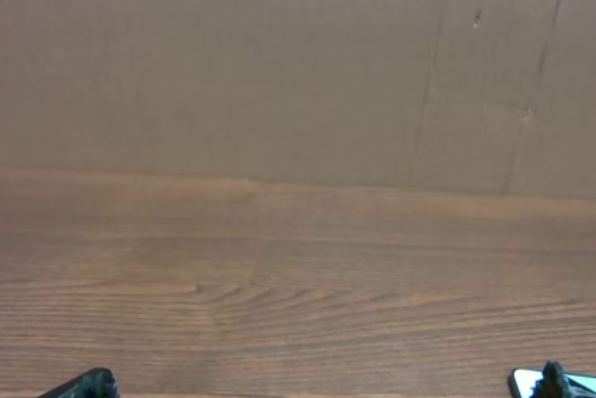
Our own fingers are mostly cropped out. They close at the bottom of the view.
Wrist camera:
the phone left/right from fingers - 14.0 centimetres right
